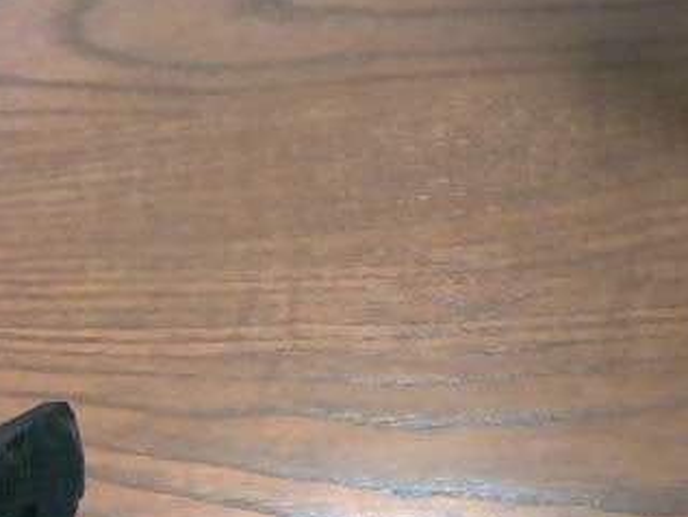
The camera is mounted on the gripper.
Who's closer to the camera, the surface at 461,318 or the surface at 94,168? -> The surface at 461,318
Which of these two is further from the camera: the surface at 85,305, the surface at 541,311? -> The surface at 85,305
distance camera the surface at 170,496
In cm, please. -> 32 centimeters
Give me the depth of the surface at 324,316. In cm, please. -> 31 centimeters
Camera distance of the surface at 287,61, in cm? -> 33 centimeters
